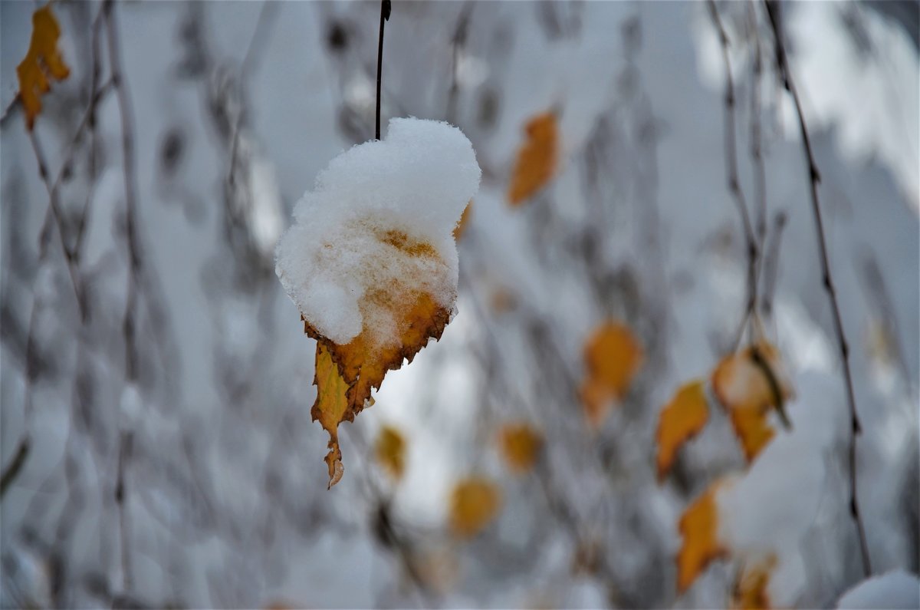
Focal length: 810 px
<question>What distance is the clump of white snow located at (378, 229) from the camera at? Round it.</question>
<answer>5 inches</answer>
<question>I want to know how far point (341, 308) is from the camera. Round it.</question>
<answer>5 inches</answer>
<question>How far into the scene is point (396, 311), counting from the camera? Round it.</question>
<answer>5 inches</answer>
